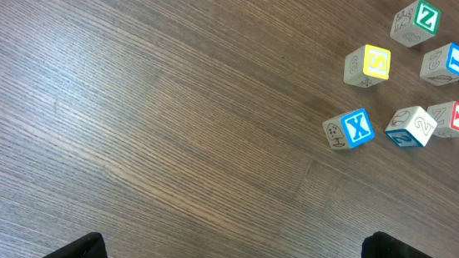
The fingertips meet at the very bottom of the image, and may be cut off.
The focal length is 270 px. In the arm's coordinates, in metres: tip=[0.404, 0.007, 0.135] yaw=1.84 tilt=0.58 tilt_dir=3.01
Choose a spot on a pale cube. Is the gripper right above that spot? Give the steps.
Pale cube: at (445, 67)
Spot straight below the gripper: (195, 200)
Error right in the picture ≈ 0.257 m
Error up in the picture ≈ 0.139 m
Picture right, in the arm's axes = (cos(yaw), sin(yaw)) = (cos(1.84), sin(1.84)) = (-0.266, 0.964)
Picture up, in the arm's axes = (-sin(yaw), cos(yaw)) = (-0.964, -0.266)
Move = error right × picture right + error up × picture up = 0.257 × (-0.266, 0.964) + 0.139 × (-0.964, -0.266) = (-0.202, 0.211) m
Target = tip + move = (0.404, 0.007) + (-0.202, 0.211) = (0.202, 0.218) m
Length of the move = √((-0.202)² + 0.211²) = 0.292 m
Lined up (within 0.02 m)? 0.292 ≥ 0.02, so no
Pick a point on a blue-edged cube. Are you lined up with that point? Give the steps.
Blue-edged cube: at (349, 129)
Spot straight below the gripper: (195, 200)
Error right in the picture ≈ 0.134 m
Error up in the picture ≈ 0.065 m
Picture right, in the arm's axes = (cos(yaw), sin(yaw)) = (cos(1.84), sin(1.84)) = (-0.266, 0.964)
Picture up, in the arm's axes = (-sin(yaw), cos(yaw)) = (-0.964, -0.266)
Move = error right × picture right + error up × picture up = 0.134 × (-0.266, 0.964) + 0.065 × (-0.964, -0.266) = (-0.098, 0.112) m
Target = tip + move = (0.404, 0.007) + (-0.098, 0.112) = (0.306, 0.119) m
Length of the move = √((-0.098)² + 0.112²) = 0.149 m
Lined up (within 0.02 m)? 0.149 ≥ 0.02, so no
